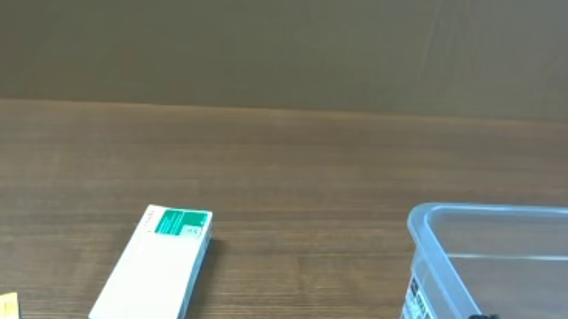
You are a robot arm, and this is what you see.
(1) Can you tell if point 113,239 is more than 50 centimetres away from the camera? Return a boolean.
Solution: false
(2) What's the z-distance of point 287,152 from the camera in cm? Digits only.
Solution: 53.4
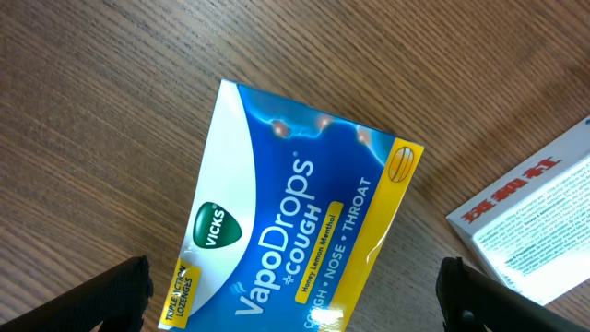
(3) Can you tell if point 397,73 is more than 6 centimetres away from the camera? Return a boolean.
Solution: true
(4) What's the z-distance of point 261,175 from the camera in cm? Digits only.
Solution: 11.2
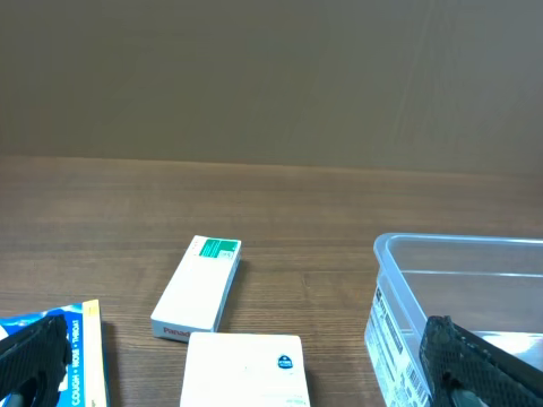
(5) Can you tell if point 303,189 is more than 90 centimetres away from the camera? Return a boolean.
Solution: false
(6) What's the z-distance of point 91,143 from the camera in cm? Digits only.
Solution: 58.2
